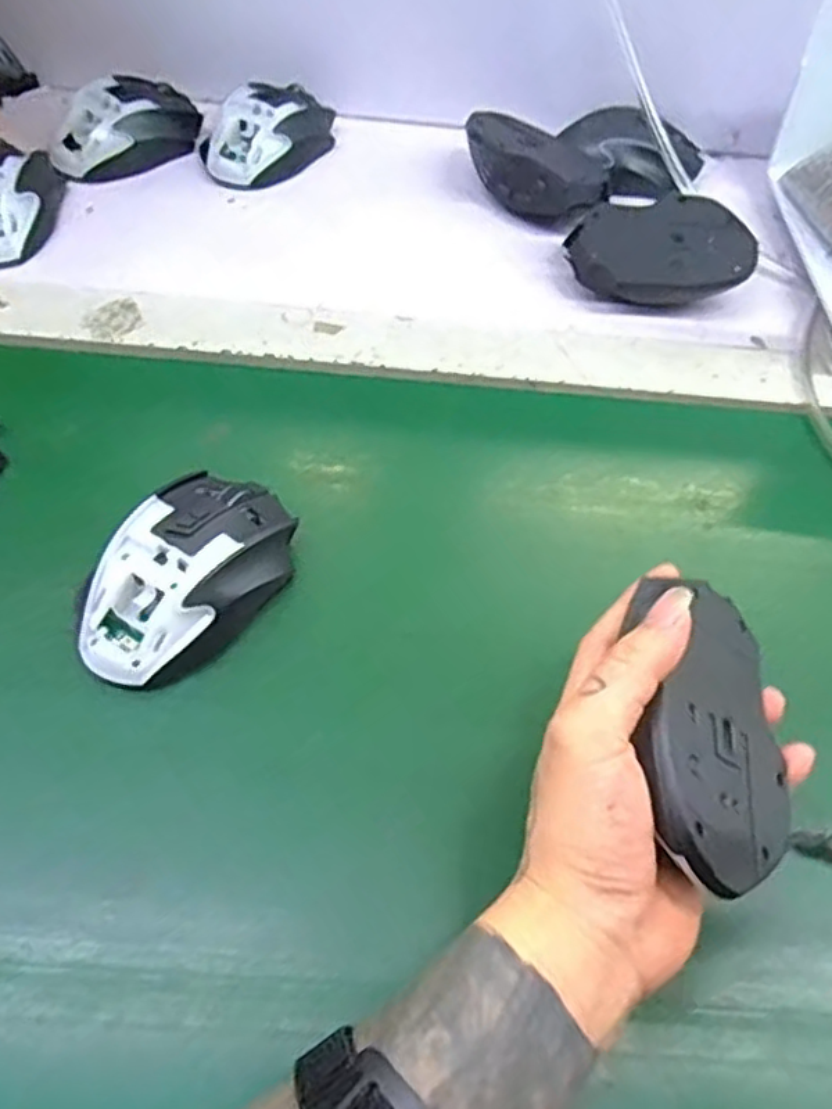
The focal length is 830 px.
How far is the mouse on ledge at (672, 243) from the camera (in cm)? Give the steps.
Opposite edges: (570, 266), (755, 237)
Real size ≈ 12.2 cm
Size in the image = sqrt((755 - 570)^2 + (266 - 237)^2) = 187 px
Depth = focal length * real size / size in the image = 830 * 12.2 / 187 = 54.1 cm
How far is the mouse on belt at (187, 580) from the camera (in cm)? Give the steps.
Opposite edges: (264, 487), (91, 674)
Real size ≈ 11.9 cm
Size in the image = sqrt((264 - 91)^2 + (674 - 487)^2) = 255 px
Depth = focal length * real size / size in the image = 830 * 11.9 / 255 = 38.7 cm
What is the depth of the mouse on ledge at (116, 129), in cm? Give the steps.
Opposite edges: (50, 158), (200, 113)
Real size ≈ 11.4 cm
Size in the image = sqrt((200 - 50)^2 + (158 - 113)^2) = 157 px
Depth = focal length * real size / size in the image = 830 * 11.4 / 157 = 60.3 cm
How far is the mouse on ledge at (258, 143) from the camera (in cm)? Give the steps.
Opposite edges: (198, 142), (335, 141)
Real size ≈ 10.2 cm
Size in the image = sqrt((335 - 198)^2 + (142 - 141)^2) = 137 px
Depth = focal length * real size / size in the image = 830 * 10.2 / 137 = 61.8 cm
